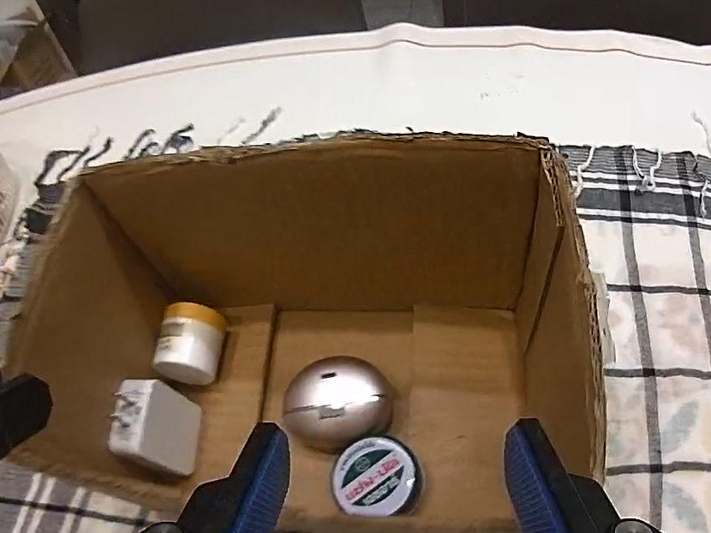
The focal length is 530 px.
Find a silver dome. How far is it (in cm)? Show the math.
Position in the image: (337, 400)
Endpoints: (318, 360), (352, 442)
Span in the image = sqrt((352 - 318)^2 + (442 - 360)^2) = 89 px
Real span: about 5.0 cm
Distance from the camera = focal length * real span / span in the image = 530 * 5.0 / 89 = 29.8 cm
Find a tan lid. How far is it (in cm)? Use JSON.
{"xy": [194, 315], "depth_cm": 30.2}
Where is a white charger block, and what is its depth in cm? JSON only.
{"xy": [154, 426], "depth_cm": 26.2}
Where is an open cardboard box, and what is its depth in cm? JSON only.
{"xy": [549, 257], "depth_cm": 21.6}
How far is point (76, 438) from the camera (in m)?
0.226
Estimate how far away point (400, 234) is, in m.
0.264
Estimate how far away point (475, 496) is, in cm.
27.3
